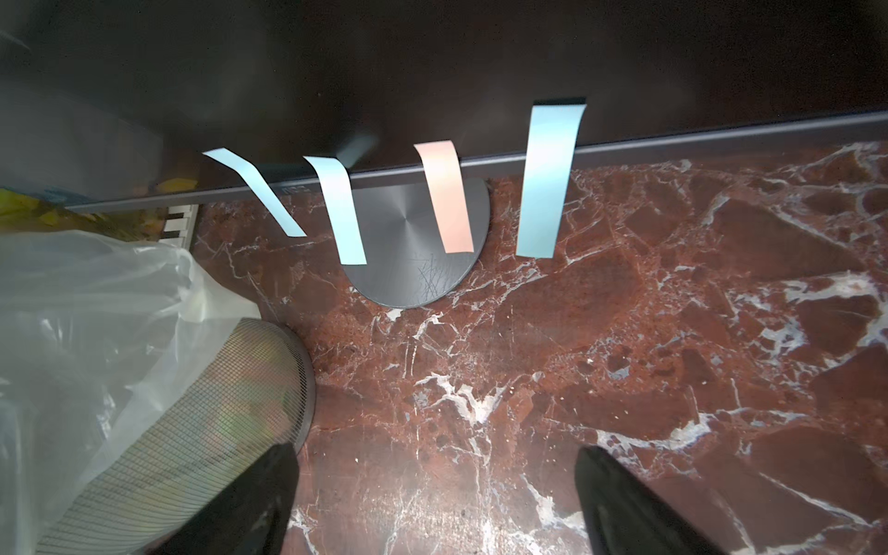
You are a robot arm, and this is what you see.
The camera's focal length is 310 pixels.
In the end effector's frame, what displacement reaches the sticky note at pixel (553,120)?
right 48 mm; up 85 mm; forward 79 mm
